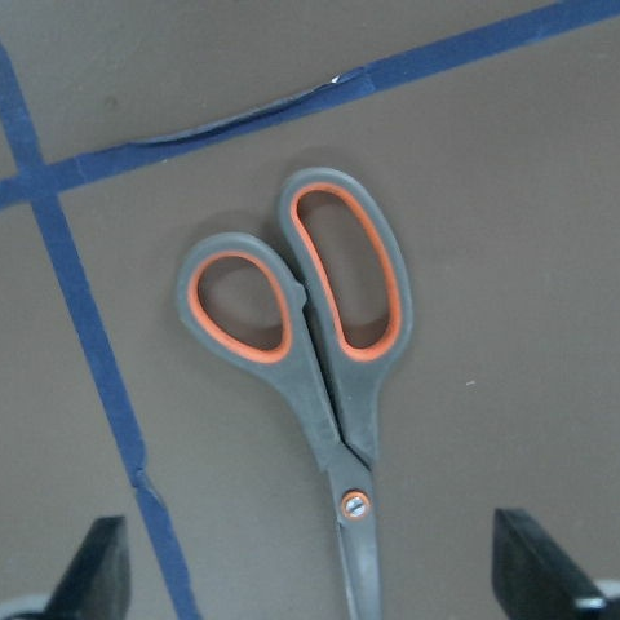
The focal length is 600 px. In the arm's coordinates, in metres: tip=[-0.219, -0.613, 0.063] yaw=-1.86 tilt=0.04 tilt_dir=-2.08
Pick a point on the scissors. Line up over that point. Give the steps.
Scissors: at (332, 388)
Going straight down, the gripper lands at: (289, 450)
Gap right in the image ≈ 0.016 m
Gap up in the image ≈ 0.024 m
Image right, in the arm's axes = (cos(yaw), sin(yaw)) = (cos(-1.86), sin(-1.86)) = (-0.285, -0.958)
Image up, in the arm's axes = (-sin(yaw), cos(yaw)) = (0.958, -0.285)
Move = gap right * image right + gap up * image up = 0.016 * (-0.285, -0.958) + 0.024 * (0.958, -0.285) = (0.018, -0.022) m
New position = tip + move = (-0.219, -0.613) + (0.018, -0.022) = (-0.201, -0.635) m
Distance to move = sqrt(0.018^2 + (-0.022)^2) = 0.028 m
Lined up before moving (within 0.02 m)? 0.028 >= 0.02, so no
